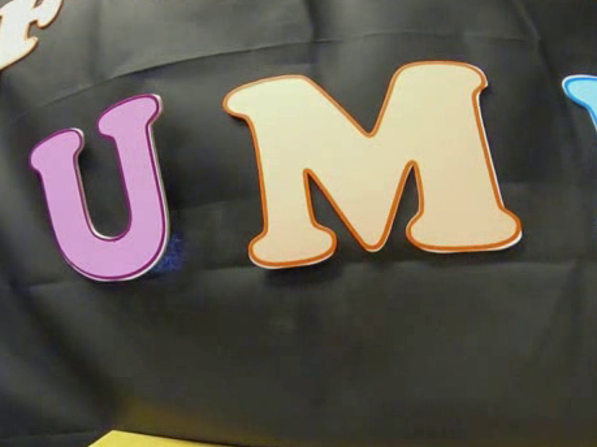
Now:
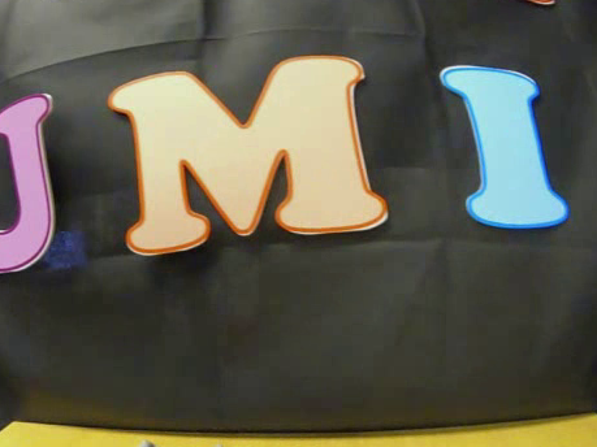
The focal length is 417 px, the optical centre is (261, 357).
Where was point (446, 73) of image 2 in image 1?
[567, 82]
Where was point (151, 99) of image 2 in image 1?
[269, 103]
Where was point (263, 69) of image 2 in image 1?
[382, 74]
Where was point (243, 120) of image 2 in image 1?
[368, 128]
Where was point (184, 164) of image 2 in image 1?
[308, 173]
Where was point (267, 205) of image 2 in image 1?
[396, 220]
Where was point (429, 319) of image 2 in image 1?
[559, 345]
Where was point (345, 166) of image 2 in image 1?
[477, 180]
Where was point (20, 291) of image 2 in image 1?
[126, 300]
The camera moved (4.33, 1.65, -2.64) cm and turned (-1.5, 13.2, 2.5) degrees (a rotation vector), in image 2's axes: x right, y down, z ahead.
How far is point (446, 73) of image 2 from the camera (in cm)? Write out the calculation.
In image 1: (567, 82)
Lens distortion: too large to triangulate
Depth by eye ~ 45.0 cm
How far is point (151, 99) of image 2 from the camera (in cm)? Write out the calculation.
In image 1: (269, 103)
Lens distortion: too large to triangulate
Depth by eye ~ 49.8 cm
